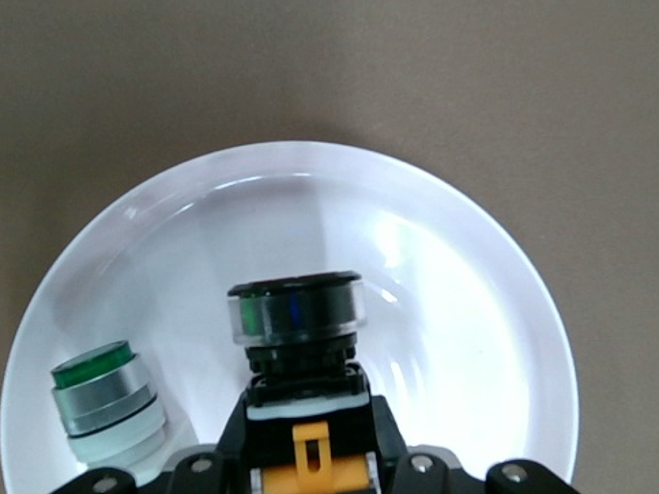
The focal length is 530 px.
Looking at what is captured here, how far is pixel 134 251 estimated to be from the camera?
167 mm

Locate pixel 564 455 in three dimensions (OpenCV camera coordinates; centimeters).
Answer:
(7.8, 6.9, 17.4)

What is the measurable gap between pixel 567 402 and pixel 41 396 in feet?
0.548

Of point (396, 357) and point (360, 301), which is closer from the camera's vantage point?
point (360, 301)

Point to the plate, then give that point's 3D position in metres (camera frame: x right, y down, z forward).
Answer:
[484, 309], at (0.052, 0.021, 0.177)

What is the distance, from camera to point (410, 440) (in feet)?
0.599

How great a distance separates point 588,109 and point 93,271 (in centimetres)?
17.6

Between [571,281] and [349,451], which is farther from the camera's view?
[571,281]

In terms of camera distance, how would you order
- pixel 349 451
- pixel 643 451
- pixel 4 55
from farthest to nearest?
pixel 643 451
pixel 4 55
pixel 349 451

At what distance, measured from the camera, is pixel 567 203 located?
7.33 inches

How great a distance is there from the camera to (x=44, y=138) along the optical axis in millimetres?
177

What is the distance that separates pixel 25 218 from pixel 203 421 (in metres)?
0.090

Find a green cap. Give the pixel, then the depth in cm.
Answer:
[102,399], 15.0 cm

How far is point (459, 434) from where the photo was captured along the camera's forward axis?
182 millimetres

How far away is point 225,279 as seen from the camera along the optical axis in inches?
6.85

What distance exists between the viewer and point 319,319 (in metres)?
0.127

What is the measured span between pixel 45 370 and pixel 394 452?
0.109 meters

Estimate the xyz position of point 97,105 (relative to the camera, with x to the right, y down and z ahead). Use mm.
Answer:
(-77, -47, 177)

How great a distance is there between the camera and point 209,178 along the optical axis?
0.534 feet
